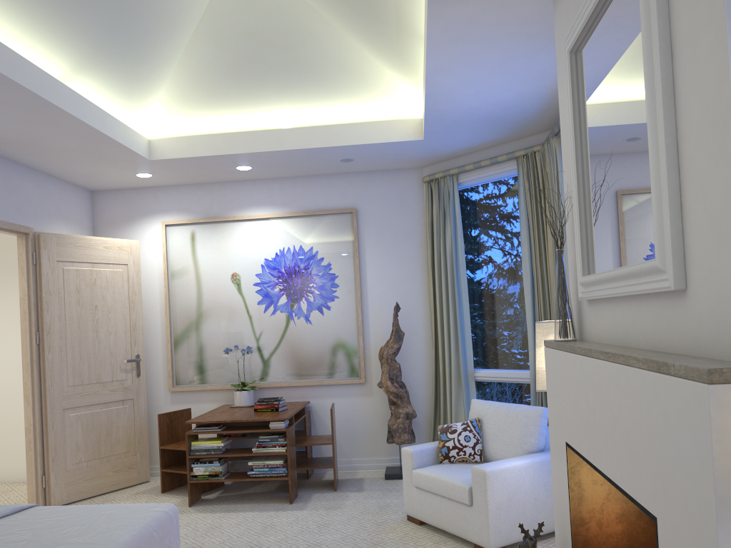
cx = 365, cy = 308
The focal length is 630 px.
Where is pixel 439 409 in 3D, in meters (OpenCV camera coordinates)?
(0.61, 0.83, 5.18)

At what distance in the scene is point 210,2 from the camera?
151 inches

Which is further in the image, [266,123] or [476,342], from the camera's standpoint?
[476,342]

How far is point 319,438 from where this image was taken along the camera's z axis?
16.0ft

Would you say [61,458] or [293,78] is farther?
[61,458]

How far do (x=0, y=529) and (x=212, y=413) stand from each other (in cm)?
244

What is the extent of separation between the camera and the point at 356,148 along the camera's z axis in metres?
4.59

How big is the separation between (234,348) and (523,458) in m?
2.80

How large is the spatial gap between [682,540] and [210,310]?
4.59 m

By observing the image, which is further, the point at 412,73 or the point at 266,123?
the point at 266,123

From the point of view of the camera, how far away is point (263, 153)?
4573 mm

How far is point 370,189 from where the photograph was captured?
17.4ft

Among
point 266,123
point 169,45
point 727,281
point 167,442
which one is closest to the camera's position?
point 727,281

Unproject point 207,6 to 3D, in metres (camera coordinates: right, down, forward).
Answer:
(-0.97, -1.84, 3.87)

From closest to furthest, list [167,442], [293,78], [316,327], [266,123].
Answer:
[293,78], [266,123], [167,442], [316,327]

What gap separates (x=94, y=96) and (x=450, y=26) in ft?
7.97

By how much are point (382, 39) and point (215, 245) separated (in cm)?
237

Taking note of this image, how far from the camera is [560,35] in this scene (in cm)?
244

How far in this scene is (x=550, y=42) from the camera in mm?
2946

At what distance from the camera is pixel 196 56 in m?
4.16

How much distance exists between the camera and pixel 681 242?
1.42 m

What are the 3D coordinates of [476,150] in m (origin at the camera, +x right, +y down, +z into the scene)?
(0.85, -1.20, 4.82)

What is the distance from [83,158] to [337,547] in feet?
10.4
